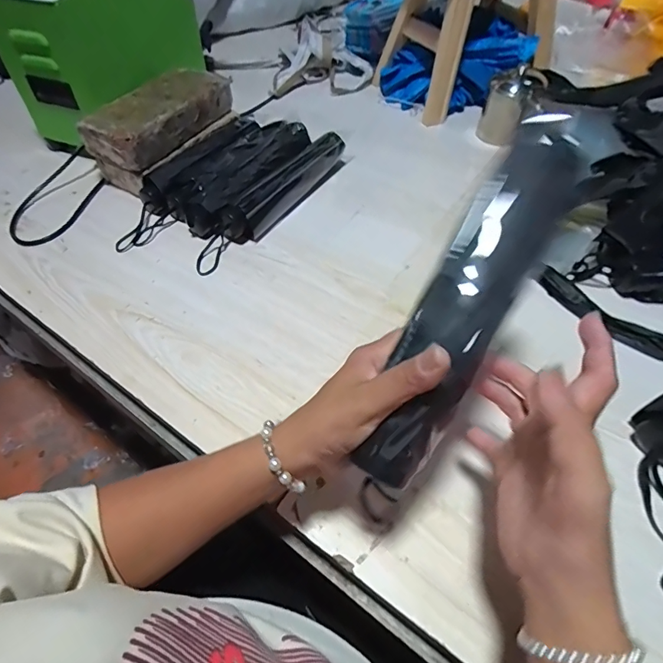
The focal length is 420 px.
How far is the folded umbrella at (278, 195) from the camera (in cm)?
60.0
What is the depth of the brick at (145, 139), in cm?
67.2
